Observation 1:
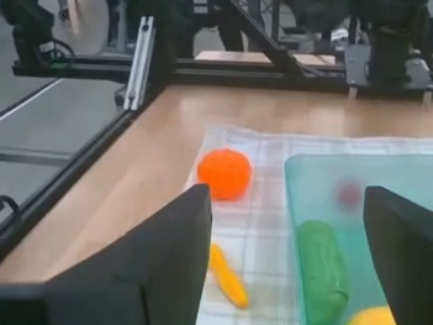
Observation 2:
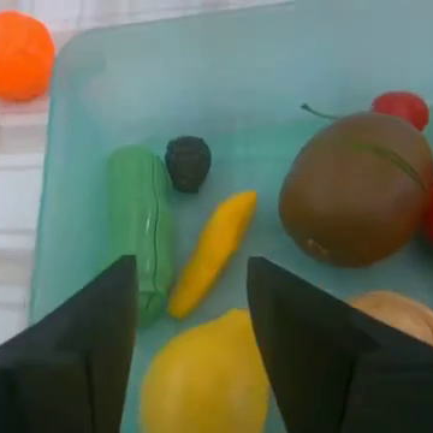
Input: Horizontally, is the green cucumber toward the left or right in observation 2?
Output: Left.
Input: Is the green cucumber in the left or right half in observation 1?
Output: Right.
